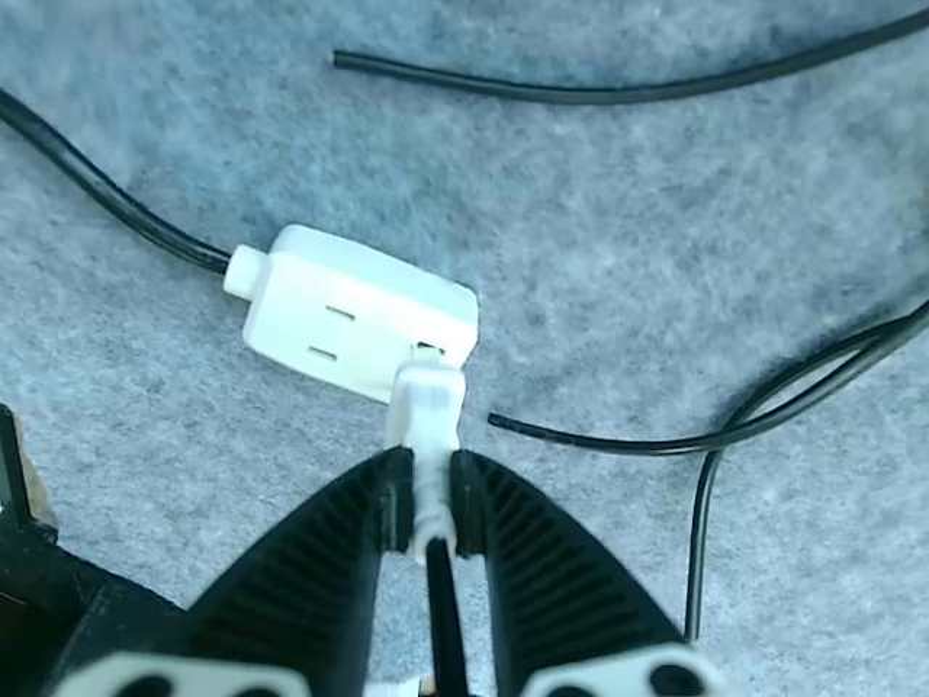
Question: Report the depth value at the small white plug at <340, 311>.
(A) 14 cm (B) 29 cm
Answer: (A) 14 cm

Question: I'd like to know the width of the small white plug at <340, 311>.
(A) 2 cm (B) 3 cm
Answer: (B) 3 cm

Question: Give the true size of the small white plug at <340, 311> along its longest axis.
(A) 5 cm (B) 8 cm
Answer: (A) 5 cm

